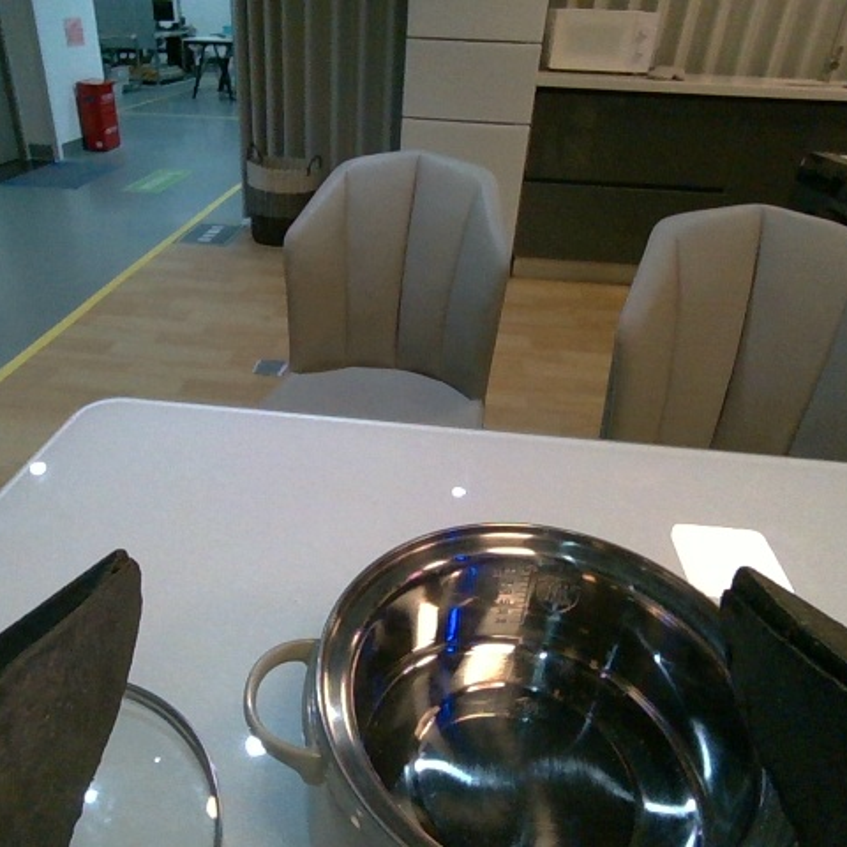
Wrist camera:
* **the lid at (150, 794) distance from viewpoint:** 43.4 centimeters.
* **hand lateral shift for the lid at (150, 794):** Left: 14.0 centimeters.
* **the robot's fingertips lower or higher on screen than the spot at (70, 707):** Higher.
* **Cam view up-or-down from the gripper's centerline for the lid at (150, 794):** Down.
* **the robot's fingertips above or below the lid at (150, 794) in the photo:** Above.
